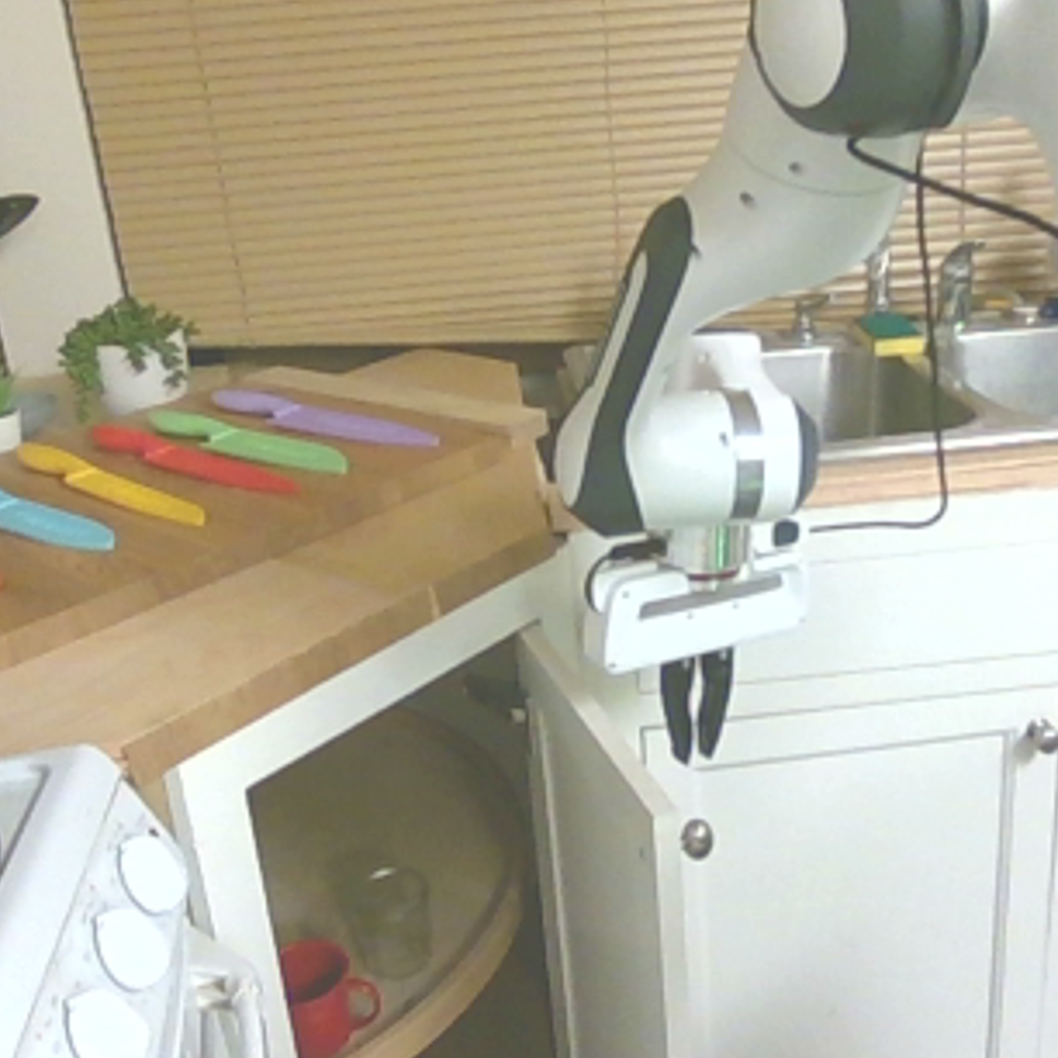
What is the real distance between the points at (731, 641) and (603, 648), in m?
0.13
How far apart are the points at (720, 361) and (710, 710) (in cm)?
30.2
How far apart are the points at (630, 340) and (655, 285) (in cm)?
4.4
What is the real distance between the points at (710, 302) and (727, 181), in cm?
7.1
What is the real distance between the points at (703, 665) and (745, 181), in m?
0.47
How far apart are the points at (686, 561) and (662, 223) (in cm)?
31.0
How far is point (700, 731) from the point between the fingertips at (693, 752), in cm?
1.8
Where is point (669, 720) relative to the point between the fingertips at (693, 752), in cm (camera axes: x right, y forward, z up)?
-2.1, -1.6, 2.8
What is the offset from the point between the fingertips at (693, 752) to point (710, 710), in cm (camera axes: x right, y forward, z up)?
1.3, -1.2, 3.6
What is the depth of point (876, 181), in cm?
73.5
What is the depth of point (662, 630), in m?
1.05
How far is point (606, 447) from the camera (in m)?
0.89
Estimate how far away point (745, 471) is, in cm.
91.7
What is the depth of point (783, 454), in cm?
92.1
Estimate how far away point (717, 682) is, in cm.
110.4
